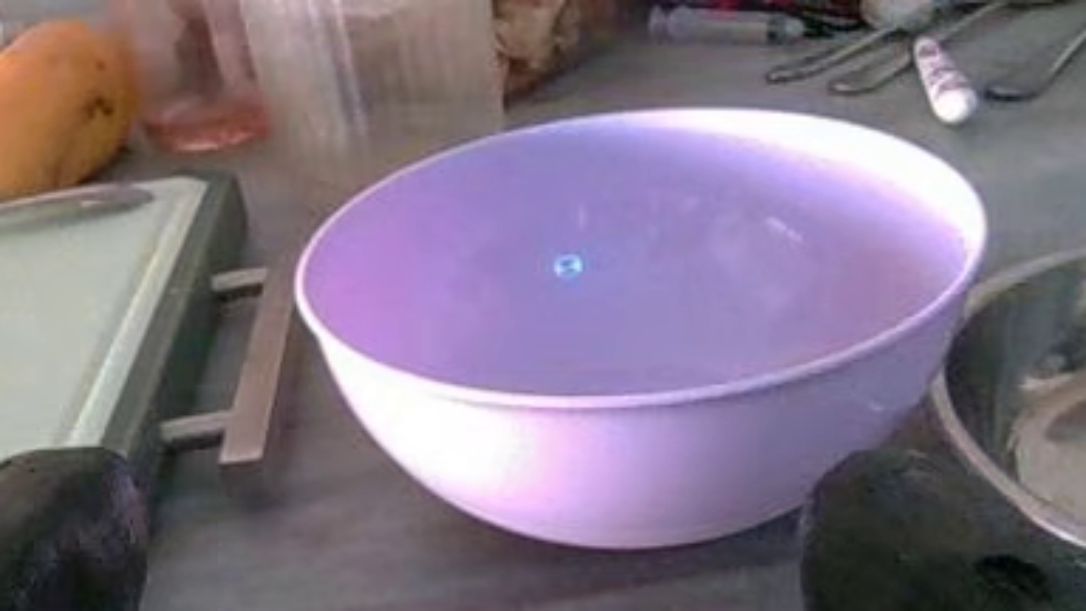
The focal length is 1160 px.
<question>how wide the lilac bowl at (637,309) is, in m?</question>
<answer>0.115 metres, roughly.</answer>
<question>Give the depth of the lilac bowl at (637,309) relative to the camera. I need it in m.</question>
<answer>Depth: 0.285 metres.</answer>
